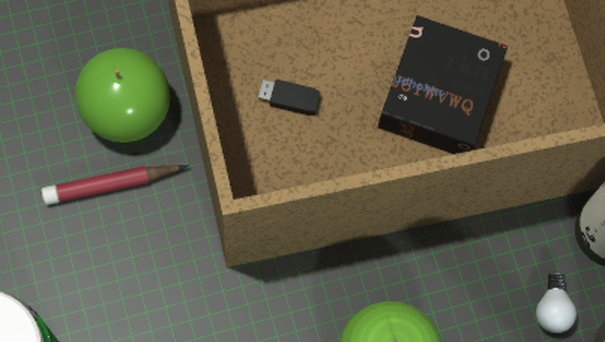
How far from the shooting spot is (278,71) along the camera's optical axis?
0.866 meters

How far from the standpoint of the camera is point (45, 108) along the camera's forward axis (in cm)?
85.1

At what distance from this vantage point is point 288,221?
0.747m

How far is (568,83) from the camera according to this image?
873mm

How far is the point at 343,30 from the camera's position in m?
0.879

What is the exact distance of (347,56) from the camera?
0.872m

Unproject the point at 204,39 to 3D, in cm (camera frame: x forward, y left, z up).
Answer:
(87.2, 7.2, 9.6)

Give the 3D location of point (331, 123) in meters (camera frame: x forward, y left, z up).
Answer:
(0.854, -0.021, 0.034)

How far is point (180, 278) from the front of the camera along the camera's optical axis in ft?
2.667

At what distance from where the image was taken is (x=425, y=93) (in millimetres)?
834

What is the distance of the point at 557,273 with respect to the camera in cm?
80.6
